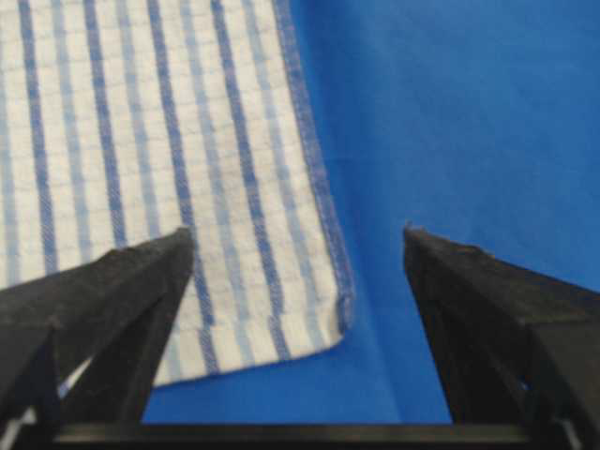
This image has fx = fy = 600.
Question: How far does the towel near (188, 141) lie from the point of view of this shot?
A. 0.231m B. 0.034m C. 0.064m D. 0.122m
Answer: A. 0.231m

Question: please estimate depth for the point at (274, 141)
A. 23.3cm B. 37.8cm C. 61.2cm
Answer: A. 23.3cm

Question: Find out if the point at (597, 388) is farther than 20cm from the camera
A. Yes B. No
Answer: B. No

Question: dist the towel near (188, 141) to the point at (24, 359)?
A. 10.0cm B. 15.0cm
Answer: B. 15.0cm

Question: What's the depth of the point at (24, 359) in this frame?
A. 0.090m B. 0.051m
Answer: A. 0.090m

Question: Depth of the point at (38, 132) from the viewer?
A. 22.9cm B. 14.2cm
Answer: A. 22.9cm

